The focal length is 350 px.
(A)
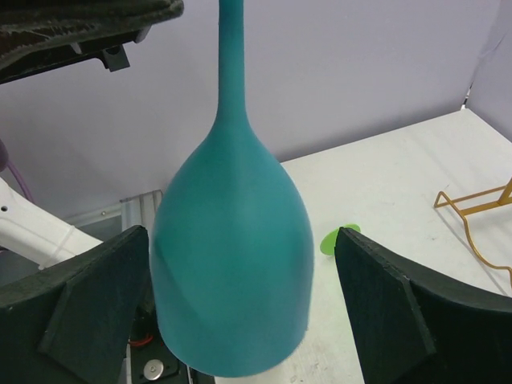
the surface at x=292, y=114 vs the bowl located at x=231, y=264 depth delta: 59.9 cm
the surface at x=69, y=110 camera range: 58.8 cm
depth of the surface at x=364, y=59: 68.2 cm
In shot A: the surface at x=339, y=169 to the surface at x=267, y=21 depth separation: 17.4 cm
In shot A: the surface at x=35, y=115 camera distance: 57.6 cm
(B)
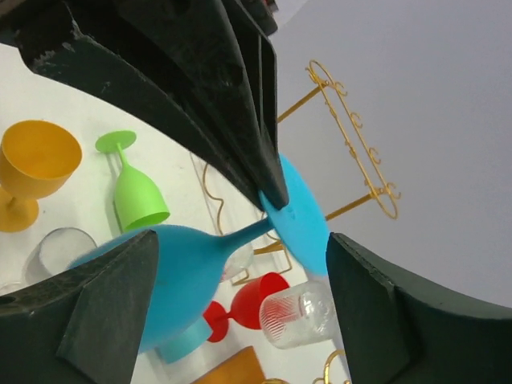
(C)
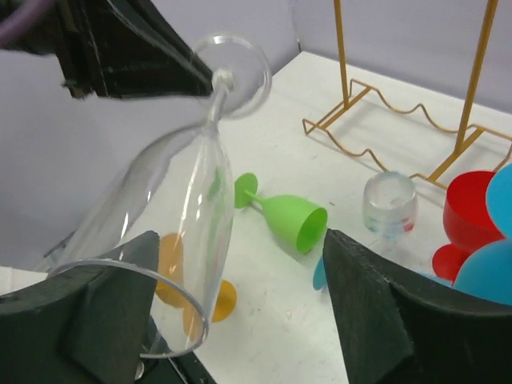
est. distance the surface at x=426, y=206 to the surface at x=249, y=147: 38.5 cm
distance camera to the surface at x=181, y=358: 54.8 cm
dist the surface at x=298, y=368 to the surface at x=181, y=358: 18.7 cm
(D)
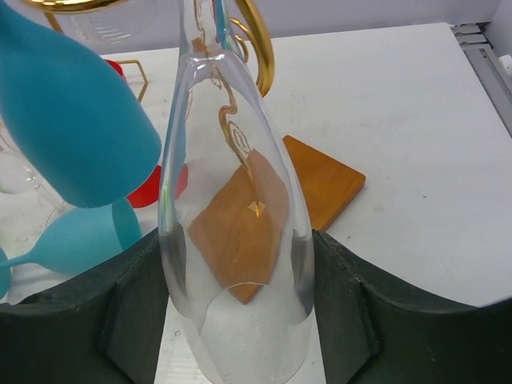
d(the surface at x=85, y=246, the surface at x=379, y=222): 31.5 cm
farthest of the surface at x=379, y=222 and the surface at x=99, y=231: the surface at x=379, y=222
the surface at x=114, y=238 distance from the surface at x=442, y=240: 34.5 cm
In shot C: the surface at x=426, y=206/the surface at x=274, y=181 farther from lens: the surface at x=274, y=181
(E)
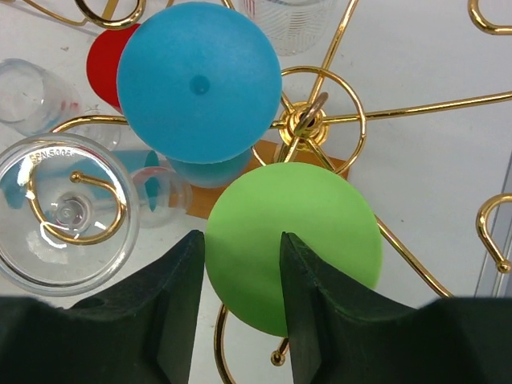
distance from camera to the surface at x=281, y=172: 15.1 cm
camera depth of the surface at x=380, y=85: 50.3 cm
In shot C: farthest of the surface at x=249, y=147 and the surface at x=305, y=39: the surface at x=305, y=39
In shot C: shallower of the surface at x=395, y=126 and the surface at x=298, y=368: the surface at x=298, y=368
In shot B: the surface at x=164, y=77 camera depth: 11.6 cm
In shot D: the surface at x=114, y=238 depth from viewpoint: 34.2 cm
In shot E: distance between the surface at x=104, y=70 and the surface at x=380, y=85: 37.2 cm
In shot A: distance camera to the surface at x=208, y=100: 65.0 cm
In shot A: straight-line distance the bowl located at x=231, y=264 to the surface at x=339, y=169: 65.8 cm
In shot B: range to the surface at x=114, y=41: 9.9 cm
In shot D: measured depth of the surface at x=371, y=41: 60.3 cm
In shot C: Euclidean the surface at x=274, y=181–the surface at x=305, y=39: 46.3 cm
